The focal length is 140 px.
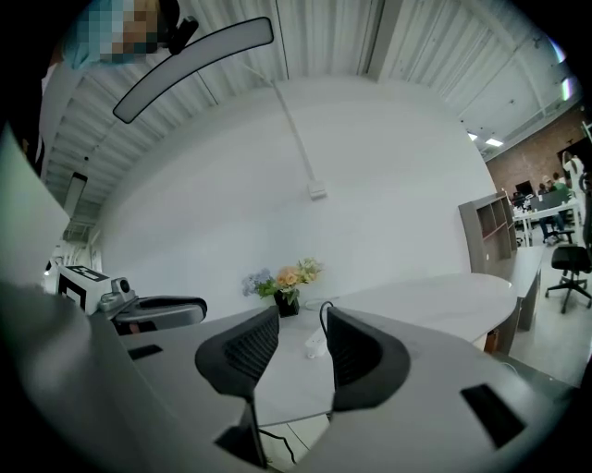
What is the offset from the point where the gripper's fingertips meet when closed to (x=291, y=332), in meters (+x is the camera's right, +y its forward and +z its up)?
(-0.017, 0.375, -0.318)

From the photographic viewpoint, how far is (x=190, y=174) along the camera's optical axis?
87.5 cm

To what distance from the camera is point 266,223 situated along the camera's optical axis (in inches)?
30.55

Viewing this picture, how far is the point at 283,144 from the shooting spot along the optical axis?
827mm

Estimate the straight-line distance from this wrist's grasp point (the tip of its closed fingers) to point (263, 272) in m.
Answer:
0.533

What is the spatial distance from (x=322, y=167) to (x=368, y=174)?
289 millimetres

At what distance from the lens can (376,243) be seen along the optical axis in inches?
28.14

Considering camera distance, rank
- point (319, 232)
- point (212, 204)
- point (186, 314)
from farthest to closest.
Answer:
1. point (212, 204)
2. point (319, 232)
3. point (186, 314)

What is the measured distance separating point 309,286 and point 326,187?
0.562 meters

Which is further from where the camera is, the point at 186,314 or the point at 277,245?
the point at 277,245

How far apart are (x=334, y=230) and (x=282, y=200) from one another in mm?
335

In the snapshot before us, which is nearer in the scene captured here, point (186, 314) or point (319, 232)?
point (186, 314)

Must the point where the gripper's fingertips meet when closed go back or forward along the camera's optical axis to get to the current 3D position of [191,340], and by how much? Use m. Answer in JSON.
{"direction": "back", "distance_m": 0.062}

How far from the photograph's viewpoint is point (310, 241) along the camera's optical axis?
745mm

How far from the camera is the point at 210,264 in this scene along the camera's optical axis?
30.78 inches

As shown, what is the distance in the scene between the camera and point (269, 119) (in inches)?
34.24

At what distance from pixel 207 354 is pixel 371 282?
0.813m

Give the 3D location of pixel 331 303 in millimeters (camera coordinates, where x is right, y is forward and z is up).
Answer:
(166, 643, -331)

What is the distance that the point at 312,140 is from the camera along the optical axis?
2.677ft

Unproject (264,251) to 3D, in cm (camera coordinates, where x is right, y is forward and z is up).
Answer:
(-18.9, 76.1, -8.3)

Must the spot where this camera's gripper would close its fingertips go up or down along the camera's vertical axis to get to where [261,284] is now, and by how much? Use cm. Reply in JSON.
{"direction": "down", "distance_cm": 15.7}

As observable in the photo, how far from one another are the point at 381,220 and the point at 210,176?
3.782 feet

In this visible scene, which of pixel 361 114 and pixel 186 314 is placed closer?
pixel 186 314

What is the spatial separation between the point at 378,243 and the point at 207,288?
1065 millimetres

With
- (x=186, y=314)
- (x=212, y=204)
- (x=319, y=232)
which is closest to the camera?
(x=186, y=314)

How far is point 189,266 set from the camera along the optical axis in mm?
793

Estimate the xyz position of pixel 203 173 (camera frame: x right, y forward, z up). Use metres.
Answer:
(-0.691, 0.861, 0.469)
